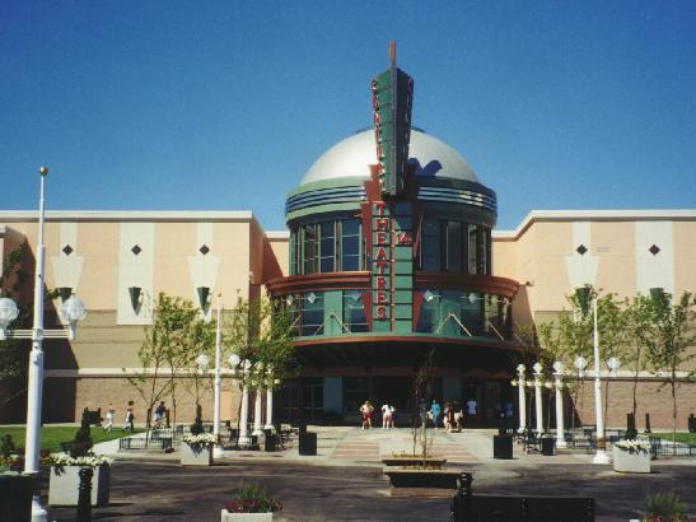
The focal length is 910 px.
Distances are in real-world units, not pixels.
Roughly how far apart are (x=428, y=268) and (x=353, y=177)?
8417 millimetres

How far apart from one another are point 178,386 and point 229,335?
23.1 ft

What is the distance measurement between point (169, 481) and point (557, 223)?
46980mm

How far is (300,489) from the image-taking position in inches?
1004

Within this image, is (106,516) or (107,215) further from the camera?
(107,215)

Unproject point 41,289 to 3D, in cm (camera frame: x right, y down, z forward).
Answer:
(-587, 55, 1723)

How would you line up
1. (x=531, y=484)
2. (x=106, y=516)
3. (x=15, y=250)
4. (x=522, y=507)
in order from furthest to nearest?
(x=15, y=250), (x=531, y=484), (x=106, y=516), (x=522, y=507)

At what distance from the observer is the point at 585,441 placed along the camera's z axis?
47997 millimetres

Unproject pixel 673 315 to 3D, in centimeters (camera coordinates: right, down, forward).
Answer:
(1945, 323, 5541)

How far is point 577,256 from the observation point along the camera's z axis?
6762cm

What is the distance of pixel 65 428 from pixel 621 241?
40.9 meters

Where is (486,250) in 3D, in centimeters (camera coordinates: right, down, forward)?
(1035, -81, 6865)

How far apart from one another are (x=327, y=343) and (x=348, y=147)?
17.2m

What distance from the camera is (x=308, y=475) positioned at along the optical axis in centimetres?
2969

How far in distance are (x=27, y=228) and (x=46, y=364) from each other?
10169 millimetres

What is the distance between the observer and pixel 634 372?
64725mm

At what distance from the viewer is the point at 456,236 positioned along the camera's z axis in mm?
66157

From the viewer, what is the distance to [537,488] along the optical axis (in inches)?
1056

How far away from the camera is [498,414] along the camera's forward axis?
6591 centimetres

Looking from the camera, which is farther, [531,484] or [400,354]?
[400,354]

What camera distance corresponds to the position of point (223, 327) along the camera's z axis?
62.2m

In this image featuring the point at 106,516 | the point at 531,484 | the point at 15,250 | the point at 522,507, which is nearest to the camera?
the point at 522,507
